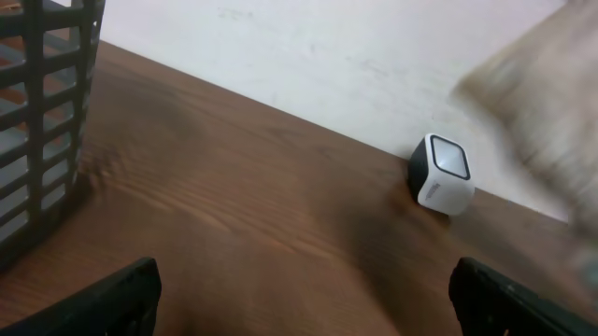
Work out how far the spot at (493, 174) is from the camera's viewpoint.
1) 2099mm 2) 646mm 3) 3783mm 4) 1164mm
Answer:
2
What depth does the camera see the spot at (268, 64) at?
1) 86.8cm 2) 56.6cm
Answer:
2
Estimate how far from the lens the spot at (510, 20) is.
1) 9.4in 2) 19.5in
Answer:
2
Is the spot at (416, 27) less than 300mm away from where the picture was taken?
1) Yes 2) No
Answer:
2
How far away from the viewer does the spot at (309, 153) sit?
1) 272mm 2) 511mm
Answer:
2
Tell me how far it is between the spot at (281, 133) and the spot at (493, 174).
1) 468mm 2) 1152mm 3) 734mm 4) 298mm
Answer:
1
